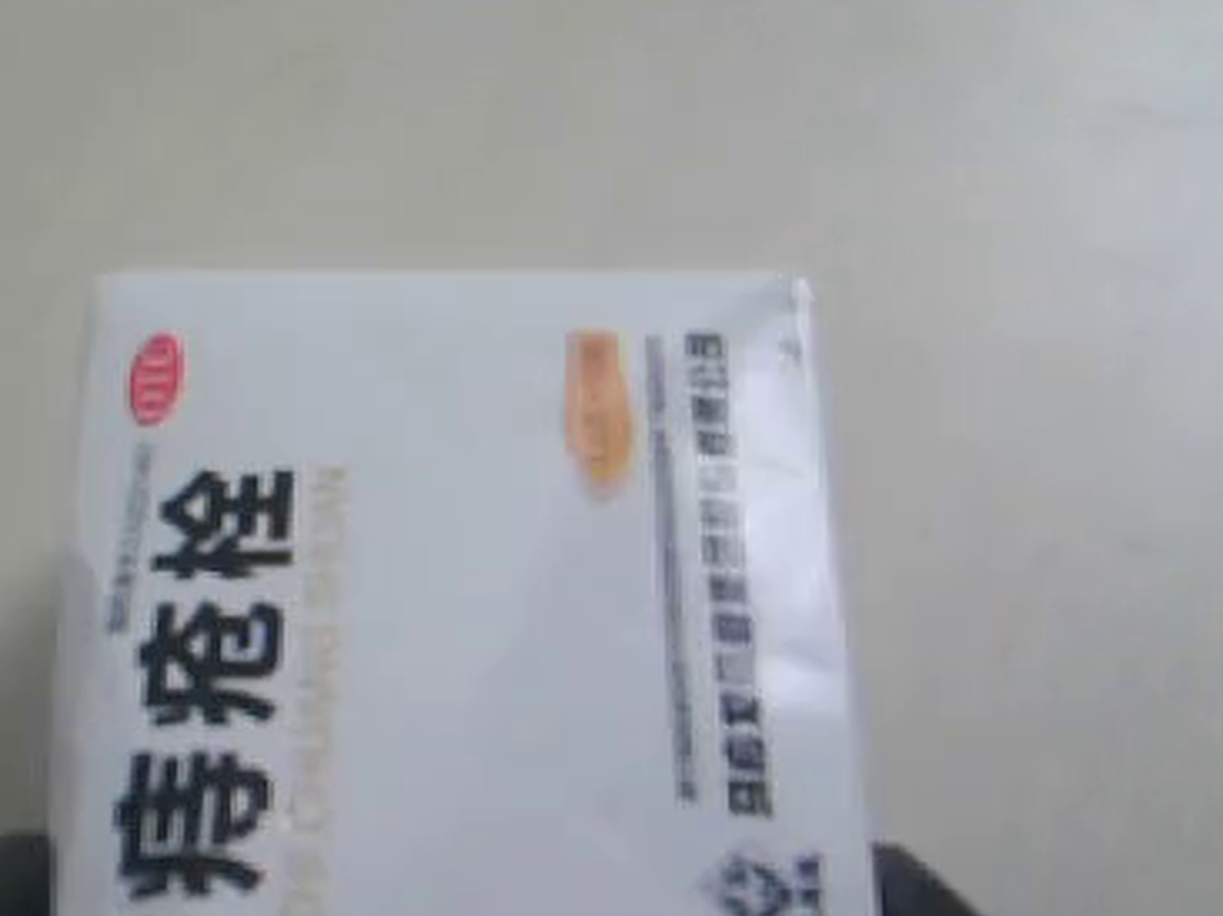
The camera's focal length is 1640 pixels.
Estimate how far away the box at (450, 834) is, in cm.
9.6
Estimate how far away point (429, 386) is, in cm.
10.9
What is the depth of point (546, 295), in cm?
11.2
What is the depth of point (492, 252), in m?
0.187
